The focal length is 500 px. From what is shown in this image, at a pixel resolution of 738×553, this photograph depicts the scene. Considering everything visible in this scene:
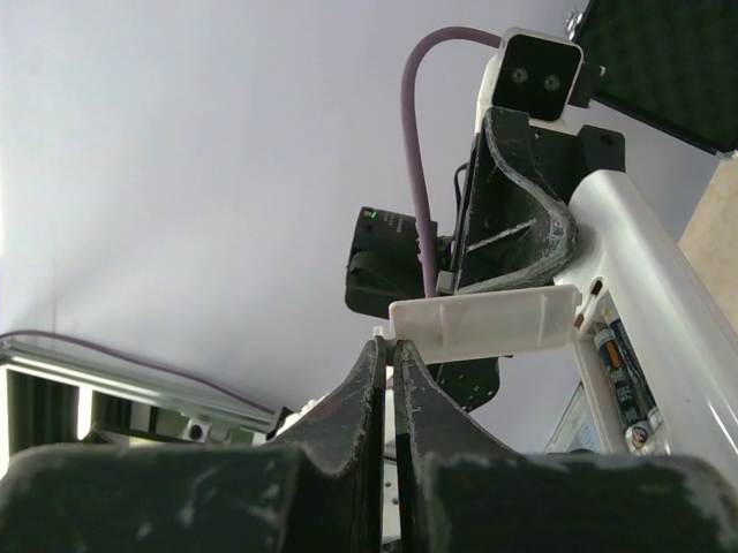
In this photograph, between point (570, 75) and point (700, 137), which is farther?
point (700, 137)

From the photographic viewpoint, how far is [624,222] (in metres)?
0.142

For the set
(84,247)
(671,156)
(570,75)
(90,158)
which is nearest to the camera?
(570,75)

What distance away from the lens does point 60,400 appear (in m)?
3.213

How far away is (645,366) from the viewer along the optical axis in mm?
115

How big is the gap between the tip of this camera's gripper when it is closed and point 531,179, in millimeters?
97

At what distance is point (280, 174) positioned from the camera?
2.264ft

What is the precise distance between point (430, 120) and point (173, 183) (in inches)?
14.39

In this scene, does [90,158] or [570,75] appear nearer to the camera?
[570,75]

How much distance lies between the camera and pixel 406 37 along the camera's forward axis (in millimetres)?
602

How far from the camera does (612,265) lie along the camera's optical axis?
0.457ft

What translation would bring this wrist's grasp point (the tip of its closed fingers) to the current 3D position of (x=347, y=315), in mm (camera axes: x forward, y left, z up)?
(617, 38, -37)

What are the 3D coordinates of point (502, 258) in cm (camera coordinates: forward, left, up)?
(21.6, -5.9, 0.8)

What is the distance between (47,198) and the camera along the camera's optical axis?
746 mm

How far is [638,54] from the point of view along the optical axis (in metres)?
0.496

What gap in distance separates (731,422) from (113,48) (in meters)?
0.751

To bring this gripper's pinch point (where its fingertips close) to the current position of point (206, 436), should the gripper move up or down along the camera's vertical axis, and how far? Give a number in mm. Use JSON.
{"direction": "down", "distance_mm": 244}

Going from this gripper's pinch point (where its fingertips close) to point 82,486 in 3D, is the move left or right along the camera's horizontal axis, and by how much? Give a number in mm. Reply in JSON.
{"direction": "left", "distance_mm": 26}

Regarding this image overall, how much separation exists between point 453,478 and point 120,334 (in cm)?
89.6

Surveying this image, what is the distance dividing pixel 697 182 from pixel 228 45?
62.9 centimetres

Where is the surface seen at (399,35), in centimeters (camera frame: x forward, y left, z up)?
(60.2, -3.8, 29.2)

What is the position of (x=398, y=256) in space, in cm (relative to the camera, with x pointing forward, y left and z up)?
(31.1, -1.9, 1.2)

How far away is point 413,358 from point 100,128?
2.349 feet

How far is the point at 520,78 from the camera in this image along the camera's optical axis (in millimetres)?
265

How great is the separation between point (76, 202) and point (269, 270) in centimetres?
28.8

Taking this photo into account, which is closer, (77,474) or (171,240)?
(77,474)

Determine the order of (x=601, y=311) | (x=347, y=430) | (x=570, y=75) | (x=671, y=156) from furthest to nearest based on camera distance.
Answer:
(x=671, y=156), (x=570, y=75), (x=601, y=311), (x=347, y=430)
